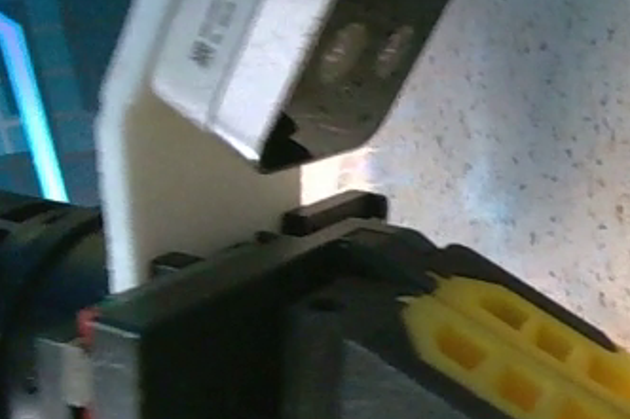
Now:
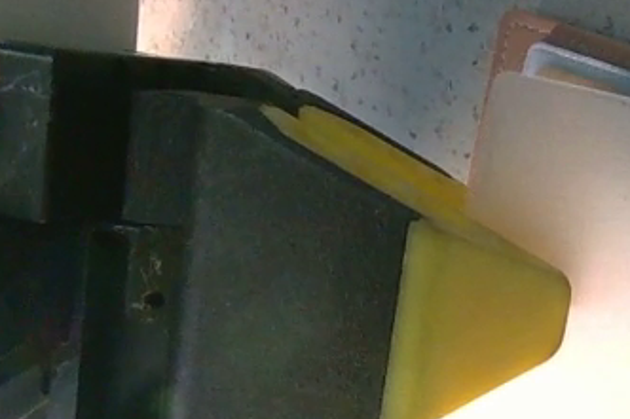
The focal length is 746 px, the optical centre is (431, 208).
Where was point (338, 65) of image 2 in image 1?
[461, 97]
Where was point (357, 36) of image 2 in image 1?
[469, 68]
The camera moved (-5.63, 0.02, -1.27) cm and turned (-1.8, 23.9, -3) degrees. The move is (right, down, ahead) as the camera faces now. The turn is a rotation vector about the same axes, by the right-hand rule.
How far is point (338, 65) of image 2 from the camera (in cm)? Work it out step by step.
In image 1: (461, 97)
Lens distortion: small
Corrected for the turn = (461, 97) rotated by (1.8, -23.9, 3) degrees = (142, 57)
Parallax in x = 142 - 338 = -196 px
Pixels from centre = 142 - 431 = -289 px
Depth = (focal length * move right - pixels from centre * move ahead) / parallax = (746 * (-5.63) - (-289) * (-1.27)) / (-196) = (-4199.98 - 367.03) / (-196) = -4567.01 / (-196) = 23.3 cm
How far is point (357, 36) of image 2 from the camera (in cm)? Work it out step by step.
In image 1: (469, 68)
Lens distortion: small
Corrected for the turn = (469, 68) rotated by (1.8, -23.9, 3) degrees = (153, 27)
Parallax in x = 153 - 357 = -204 px
Pixels from centre = 153 - 431 = -278 px
Depth = (focal length * move right - pixels from centre * move ahead) / parallax = (746 * (-5.63) - (-278) * (-1.27)) / (-204) = (-4199.98 - 353.06) / (-204) = -4553.04 / (-204) = 22.3 cm
